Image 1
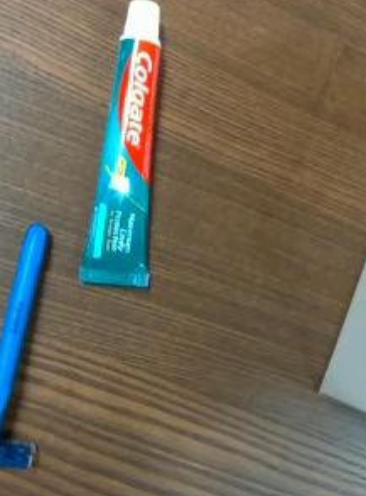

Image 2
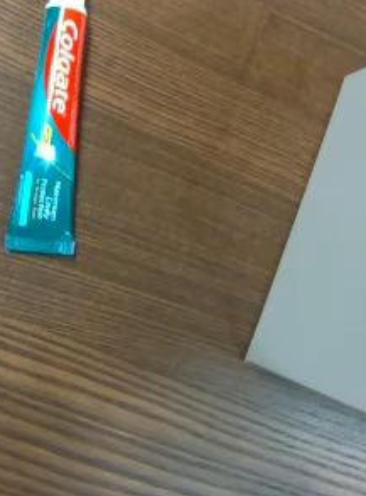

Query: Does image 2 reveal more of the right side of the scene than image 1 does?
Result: Yes
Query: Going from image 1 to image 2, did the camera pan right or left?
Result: Right
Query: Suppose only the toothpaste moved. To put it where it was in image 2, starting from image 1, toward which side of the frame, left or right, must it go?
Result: Left
